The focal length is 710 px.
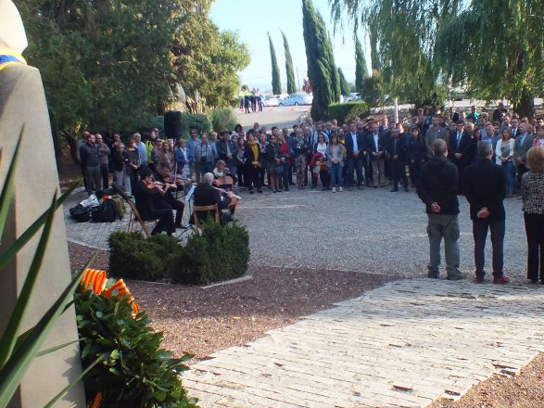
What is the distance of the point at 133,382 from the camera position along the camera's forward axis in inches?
135

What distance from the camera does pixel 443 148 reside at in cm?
928

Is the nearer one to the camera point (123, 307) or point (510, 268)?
point (123, 307)

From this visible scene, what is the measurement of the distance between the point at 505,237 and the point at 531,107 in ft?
34.3

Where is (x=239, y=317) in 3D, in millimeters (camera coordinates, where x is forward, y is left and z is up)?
(7735, 344, -1216)

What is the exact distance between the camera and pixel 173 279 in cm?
979

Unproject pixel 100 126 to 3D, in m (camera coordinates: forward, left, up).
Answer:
(26.82, 6.39, 2.91)

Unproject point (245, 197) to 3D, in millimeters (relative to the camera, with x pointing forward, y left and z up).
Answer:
(20831, 775, 211)

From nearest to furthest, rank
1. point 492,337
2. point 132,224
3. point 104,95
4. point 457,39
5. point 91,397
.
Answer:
point 91,397, point 492,337, point 132,224, point 457,39, point 104,95

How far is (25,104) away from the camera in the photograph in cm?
303

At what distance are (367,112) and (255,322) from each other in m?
36.5

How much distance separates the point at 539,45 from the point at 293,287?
40.4 feet

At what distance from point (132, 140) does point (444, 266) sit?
1161cm

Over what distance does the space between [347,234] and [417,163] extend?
6.24 meters

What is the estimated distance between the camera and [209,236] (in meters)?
9.79

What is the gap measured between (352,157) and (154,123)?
42.1 feet

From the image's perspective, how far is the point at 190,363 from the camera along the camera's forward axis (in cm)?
593

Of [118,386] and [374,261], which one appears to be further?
[374,261]

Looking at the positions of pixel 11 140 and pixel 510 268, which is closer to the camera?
pixel 11 140

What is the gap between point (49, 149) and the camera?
10.2 feet

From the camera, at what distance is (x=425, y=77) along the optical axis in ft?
67.0

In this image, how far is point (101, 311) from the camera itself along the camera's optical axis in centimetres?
364

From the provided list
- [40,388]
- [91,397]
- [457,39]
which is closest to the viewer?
[40,388]
